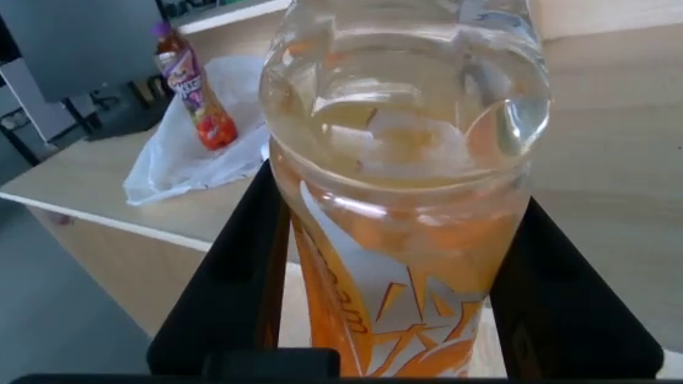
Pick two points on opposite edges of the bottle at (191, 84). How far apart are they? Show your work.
Actual span ≈ 5.2 cm
Edges: (176, 93), (204, 77)
Apparent span = sqrt((204 - 176)^2 + (93 - 77)^2) = 32 px
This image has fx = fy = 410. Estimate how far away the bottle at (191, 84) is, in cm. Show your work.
Depth = focal length * actual span / apparent span = 410 * 5.2 / 32 = 66.6 cm
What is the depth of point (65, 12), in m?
0.94
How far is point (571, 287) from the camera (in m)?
0.08
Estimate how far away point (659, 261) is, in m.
0.27
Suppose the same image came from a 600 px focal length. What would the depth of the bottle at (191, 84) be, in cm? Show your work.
Depth = focal length * actual span / apparent span = 600 * 5.2 / 32 = 97.5 cm
